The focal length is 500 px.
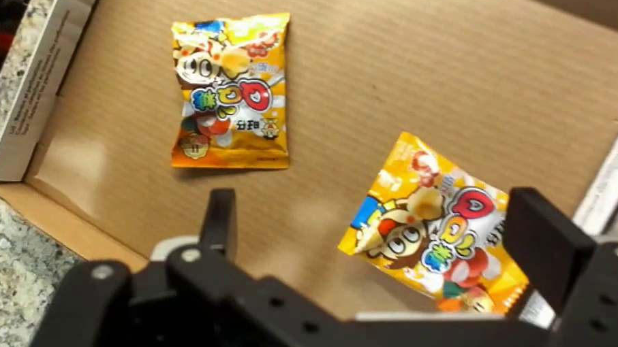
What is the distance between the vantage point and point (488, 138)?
33.1 centimetres

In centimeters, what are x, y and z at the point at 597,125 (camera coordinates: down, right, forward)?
(-3.0, 17.6, 31.6)

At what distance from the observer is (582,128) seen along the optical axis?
317 millimetres

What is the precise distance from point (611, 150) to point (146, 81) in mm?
330

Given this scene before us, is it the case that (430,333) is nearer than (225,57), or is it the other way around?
(430,333)

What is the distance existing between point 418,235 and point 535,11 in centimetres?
16.2

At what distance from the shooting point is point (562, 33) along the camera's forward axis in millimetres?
322

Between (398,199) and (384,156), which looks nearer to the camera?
(398,199)

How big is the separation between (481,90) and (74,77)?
1.053 ft

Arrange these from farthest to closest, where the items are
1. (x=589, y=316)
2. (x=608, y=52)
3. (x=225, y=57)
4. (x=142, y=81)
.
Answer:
(x=142, y=81), (x=225, y=57), (x=608, y=52), (x=589, y=316)

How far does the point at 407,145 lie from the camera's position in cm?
33.8

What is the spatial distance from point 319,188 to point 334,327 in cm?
27.2

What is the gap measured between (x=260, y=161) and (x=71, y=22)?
19.4cm

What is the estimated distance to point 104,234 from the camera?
400mm

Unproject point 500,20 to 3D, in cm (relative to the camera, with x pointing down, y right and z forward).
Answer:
(-10.0, 12.4, 33.1)

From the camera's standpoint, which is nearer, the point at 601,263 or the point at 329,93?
the point at 601,263

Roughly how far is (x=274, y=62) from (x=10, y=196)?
0.790 ft

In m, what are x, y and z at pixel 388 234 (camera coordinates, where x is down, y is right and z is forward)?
(0.039, 0.051, 0.325)

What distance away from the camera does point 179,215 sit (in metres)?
0.386

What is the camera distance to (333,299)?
355 millimetres

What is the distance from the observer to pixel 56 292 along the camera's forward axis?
10.0 centimetres

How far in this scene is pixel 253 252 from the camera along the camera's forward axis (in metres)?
0.371

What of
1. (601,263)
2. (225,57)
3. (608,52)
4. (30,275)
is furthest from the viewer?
(30,275)
